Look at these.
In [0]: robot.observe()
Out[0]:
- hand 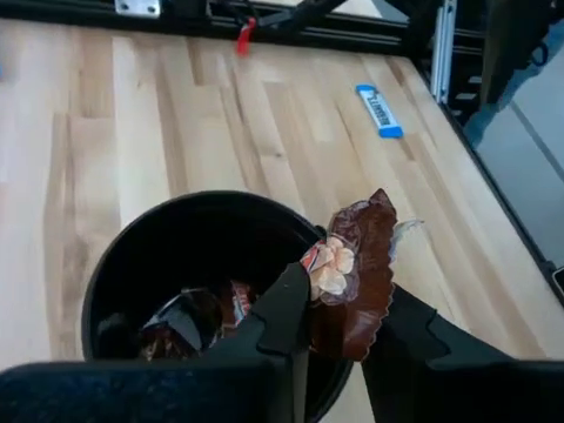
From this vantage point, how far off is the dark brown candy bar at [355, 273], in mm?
86 mm
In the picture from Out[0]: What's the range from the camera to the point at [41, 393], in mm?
36 mm
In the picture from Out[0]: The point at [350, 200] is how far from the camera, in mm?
422 mm
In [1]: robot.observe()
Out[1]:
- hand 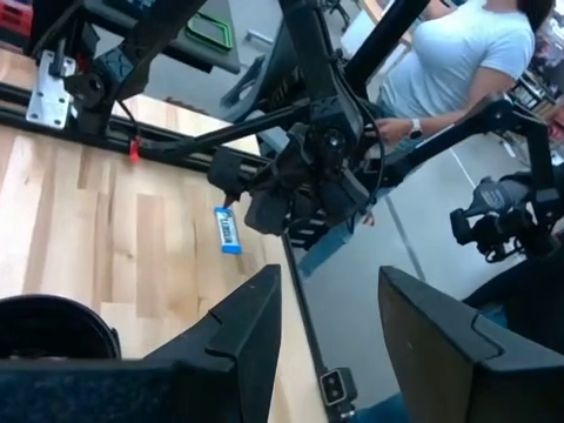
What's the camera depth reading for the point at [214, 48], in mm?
950 mm
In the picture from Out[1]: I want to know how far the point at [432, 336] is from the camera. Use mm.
71 mm
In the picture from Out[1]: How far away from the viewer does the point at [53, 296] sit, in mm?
363 mm
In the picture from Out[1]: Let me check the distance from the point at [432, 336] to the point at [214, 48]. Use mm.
996 mm
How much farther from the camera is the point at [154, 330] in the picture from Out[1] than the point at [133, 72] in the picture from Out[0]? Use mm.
70 mm
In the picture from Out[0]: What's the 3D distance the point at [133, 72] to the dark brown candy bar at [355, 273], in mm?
441 mm
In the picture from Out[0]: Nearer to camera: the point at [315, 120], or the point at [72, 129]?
the point at [72, 129]
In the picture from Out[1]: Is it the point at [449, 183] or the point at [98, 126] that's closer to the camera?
the point at [98, 126]
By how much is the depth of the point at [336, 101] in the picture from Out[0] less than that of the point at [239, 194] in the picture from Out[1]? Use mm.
86 mm
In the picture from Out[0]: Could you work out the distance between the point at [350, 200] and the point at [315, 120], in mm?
123 mm
